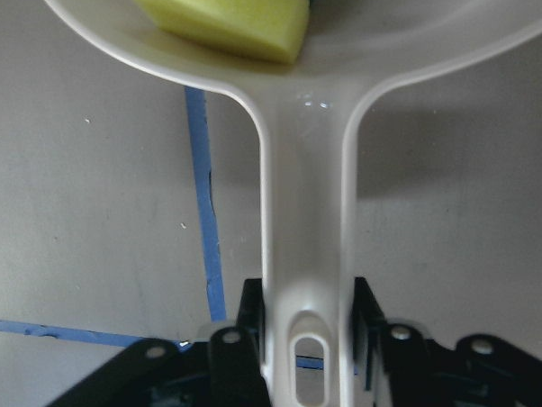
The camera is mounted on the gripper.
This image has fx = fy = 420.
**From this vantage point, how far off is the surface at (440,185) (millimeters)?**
203

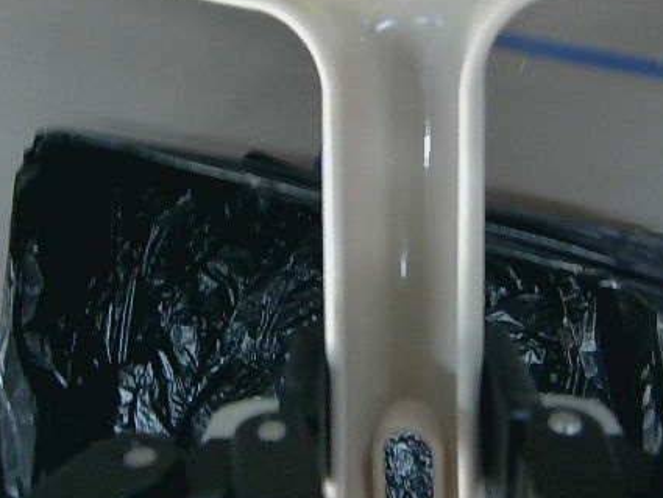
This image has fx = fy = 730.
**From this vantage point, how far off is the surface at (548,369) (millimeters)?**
366

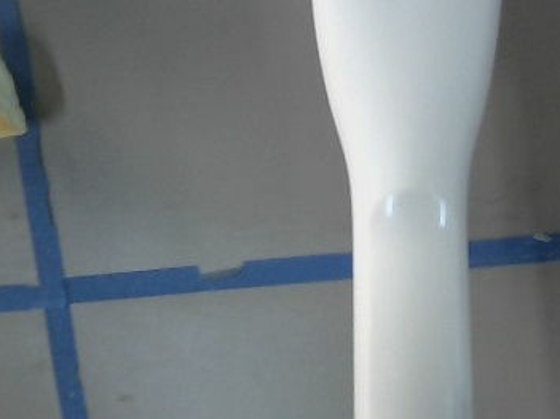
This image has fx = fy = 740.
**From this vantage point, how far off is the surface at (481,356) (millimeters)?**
257

